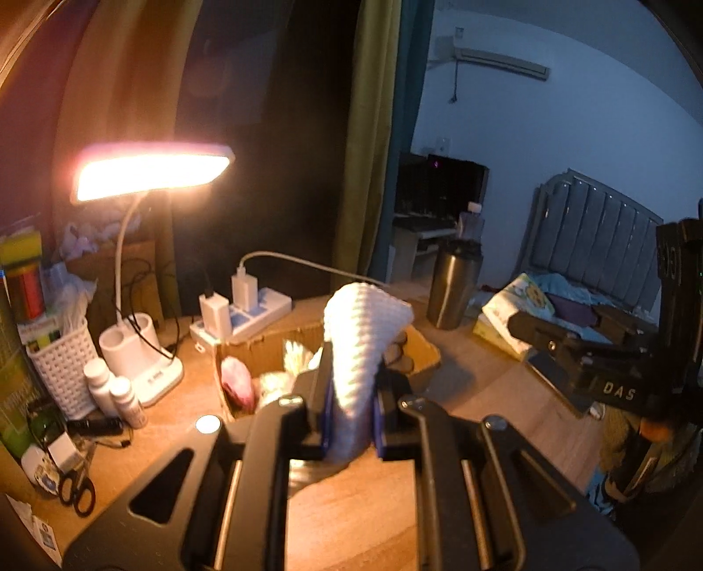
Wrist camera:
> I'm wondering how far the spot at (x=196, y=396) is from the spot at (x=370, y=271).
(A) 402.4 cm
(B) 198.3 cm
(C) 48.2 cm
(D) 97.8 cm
D
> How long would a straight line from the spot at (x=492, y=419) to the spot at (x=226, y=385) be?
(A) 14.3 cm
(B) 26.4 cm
B
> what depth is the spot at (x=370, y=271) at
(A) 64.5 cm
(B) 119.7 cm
B
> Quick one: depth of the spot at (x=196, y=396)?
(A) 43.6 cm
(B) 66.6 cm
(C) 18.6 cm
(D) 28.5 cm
D
